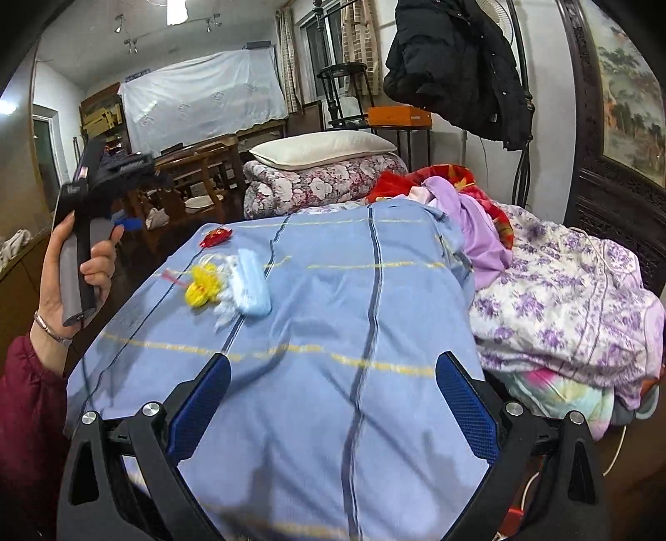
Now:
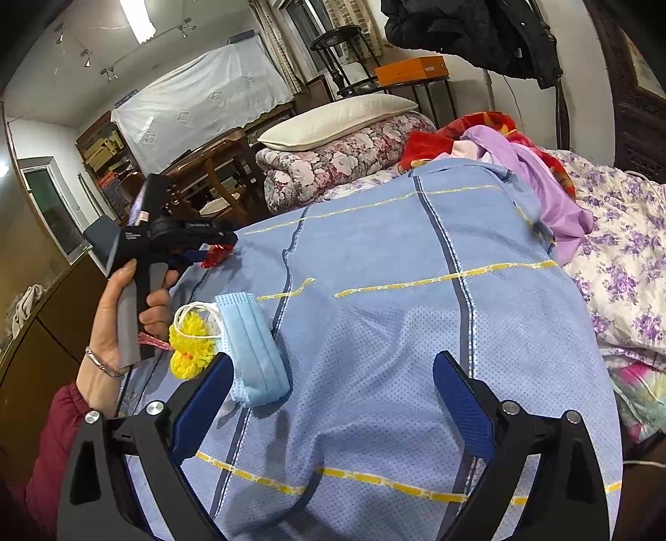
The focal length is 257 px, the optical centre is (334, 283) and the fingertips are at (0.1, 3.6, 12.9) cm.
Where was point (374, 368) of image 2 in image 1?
[322, 301]
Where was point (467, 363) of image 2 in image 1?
[373, 302]
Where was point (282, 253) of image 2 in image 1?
[269, 241]
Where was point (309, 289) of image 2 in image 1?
[287, 262]
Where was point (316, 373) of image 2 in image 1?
[288, 302]
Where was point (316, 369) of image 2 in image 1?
[288, 300]
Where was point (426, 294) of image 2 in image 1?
[357, 271]
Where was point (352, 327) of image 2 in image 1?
[311, 282]
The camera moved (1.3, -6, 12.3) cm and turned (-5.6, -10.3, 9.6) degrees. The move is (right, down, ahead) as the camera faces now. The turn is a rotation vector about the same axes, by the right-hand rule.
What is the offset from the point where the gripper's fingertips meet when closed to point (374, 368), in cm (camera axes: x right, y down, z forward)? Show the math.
In image 1: (322, 301)
Lens distortion: small
Without the rotation = (322, 301) rotated by (5.6, 10.3, -9.6) degrees = (369, 274)
Disparity in y = 274 − 368 = -94 px
Pixels from centre = 274 − 283 = -9 px
Depth = (focal length × move down − pixels from centre × move ahead) ÷ disparity = (257 × (-6) − (-9) × 12.3) ÷ (-94) = (-1542 − (-110.7)) ÷ (-94) = -1431.3 ÷ (-94) = 15.2 cm
Right of the camera ≈ 2.5 cm
Down from the camera ≈ 5.2 cm
Offset = (right, down, depth) − fingertips = (2.5, 5.2, 15.2) − (0.1, 3.6, 12.9) = (2.4, 1.6, 2.3) cm
Between the fingers? no
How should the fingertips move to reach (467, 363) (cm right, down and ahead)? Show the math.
In image 1: (373, 302)
Lens distortion: too large to triangulate
Estimated depth ≈ 12.4 cm
Right of the camera ≈ 7.4 cm
Down from the camera ≈ 4.4 cm
Offset = (right, down, depth) − fingertips = (7.4, 4.4, 12.4) − (0.1, 3.6, 12.9) = (7.3, 0.8, -0.5) cm
Between the fingers? no
